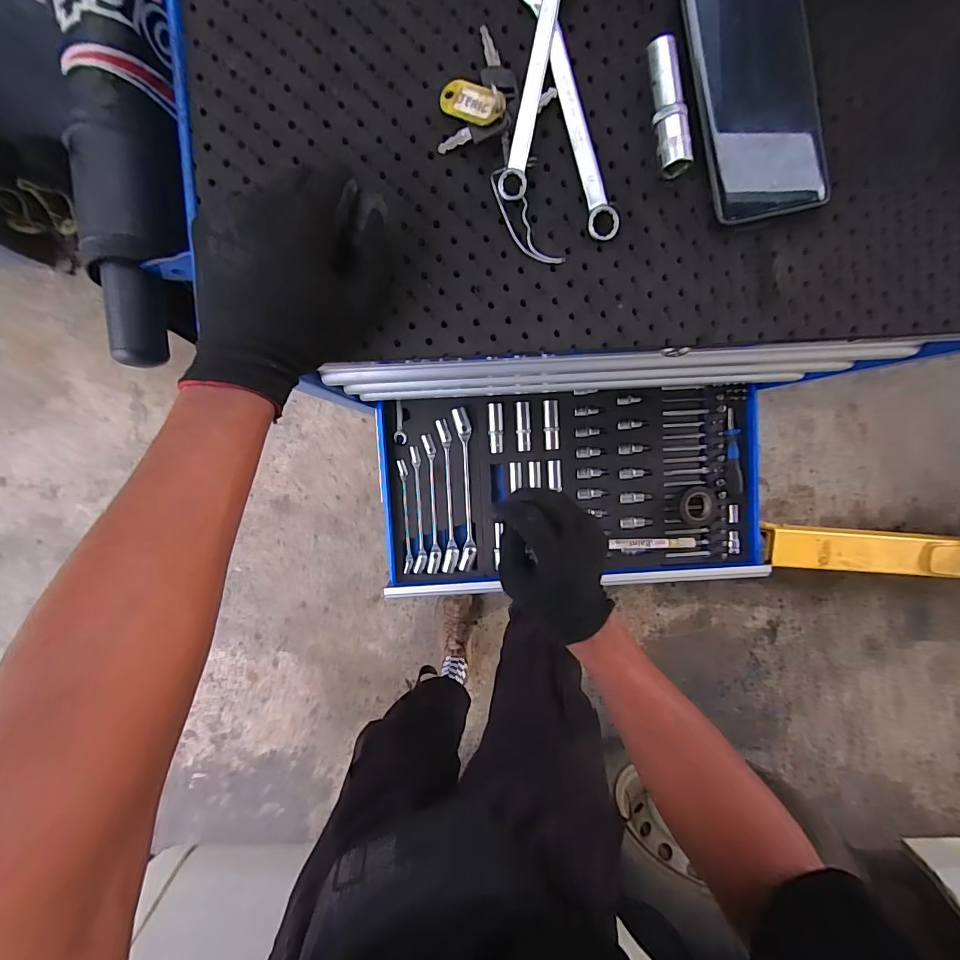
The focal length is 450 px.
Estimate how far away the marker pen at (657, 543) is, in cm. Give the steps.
Edges: (608, 544), (696, 543)
Actual span across the line of sight ≈ 14.1 cm
Span in the image = √((696 - 608)² + (544 - 543)²) = 88 px
Depth = focal length × actual span / span in the image = 450 × 14.1 / 88 = 72.1 cm
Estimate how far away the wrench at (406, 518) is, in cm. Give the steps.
Edges: (401, 459), (409, 573)
Actual span across the line of sight ≈ 18.3 cm
Span in the image = √((409 - 401)² + (573 - 459)²) = 114 px
Depth = focal length × actual span / span in the image = 450 × 18.3 / 114 = 72.2 cm
